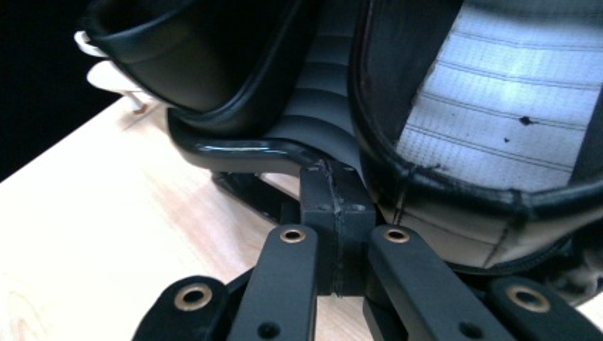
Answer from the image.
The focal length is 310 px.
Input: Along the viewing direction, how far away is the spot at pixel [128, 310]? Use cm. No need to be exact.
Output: Approximately 26 cm
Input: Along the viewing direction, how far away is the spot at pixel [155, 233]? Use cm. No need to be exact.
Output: Approximately 30 cm
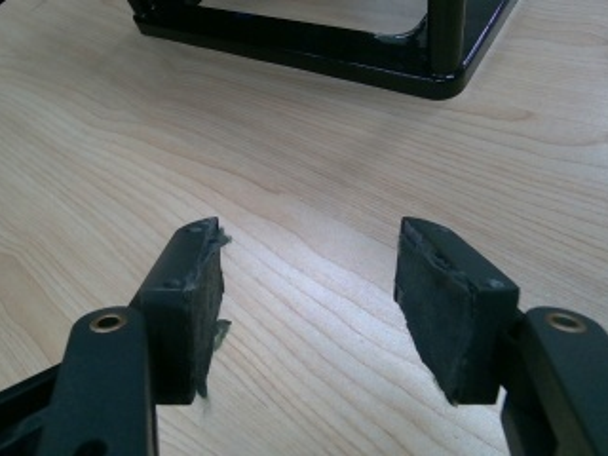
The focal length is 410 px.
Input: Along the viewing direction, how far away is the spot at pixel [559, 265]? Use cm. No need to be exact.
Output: Approximately 17 cm
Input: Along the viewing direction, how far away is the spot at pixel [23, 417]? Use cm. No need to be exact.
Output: Approximately 6 cm
